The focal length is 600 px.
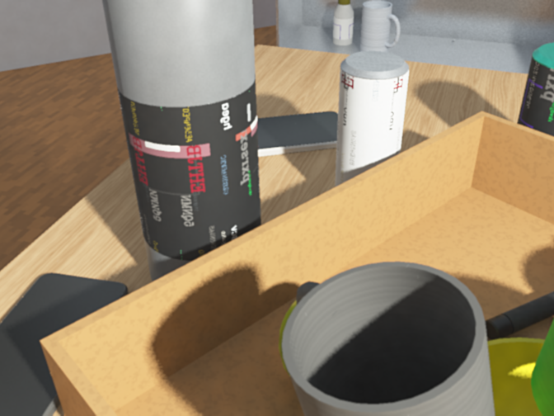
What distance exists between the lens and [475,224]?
1.674 feet

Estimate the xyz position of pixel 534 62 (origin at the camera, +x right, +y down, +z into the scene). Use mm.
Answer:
(219, -123, 511)

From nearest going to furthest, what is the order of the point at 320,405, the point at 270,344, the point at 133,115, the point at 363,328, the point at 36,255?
the point at 320,405
the point at 363,328
the point at 133,115
the point at 270,344
the point at 36,255

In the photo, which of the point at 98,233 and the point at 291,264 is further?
the point at 98,233

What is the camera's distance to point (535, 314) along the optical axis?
0.403 meters

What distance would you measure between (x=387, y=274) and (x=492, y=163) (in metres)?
0.324

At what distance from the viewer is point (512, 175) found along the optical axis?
1.706 feet

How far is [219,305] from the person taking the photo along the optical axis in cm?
38.5

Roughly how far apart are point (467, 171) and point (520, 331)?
0.582 ft

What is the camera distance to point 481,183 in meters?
0.548

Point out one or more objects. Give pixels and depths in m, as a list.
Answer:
- can (369, 111): 0.463 m
- mug (388, 344): 0.271 m

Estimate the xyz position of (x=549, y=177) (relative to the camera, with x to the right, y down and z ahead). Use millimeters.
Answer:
(224, -25, 494)

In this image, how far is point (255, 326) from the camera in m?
0.416

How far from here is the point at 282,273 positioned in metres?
0.416

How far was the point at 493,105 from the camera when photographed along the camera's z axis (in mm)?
712

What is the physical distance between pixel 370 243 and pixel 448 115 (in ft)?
0.919

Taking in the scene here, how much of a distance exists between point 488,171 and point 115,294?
0.335 meters

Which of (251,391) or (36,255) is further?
(36,255)
